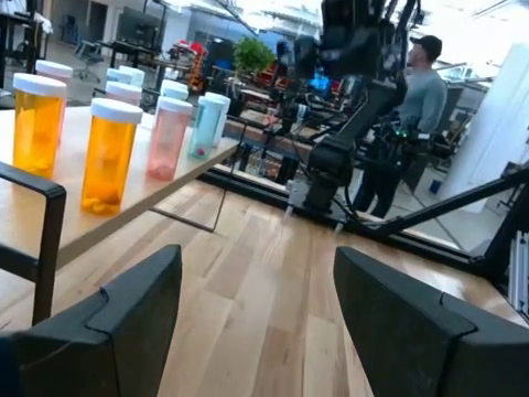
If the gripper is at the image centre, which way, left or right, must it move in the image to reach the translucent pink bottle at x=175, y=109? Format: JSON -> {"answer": "left"}
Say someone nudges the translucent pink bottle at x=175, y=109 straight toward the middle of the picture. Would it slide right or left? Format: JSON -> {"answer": "right"}
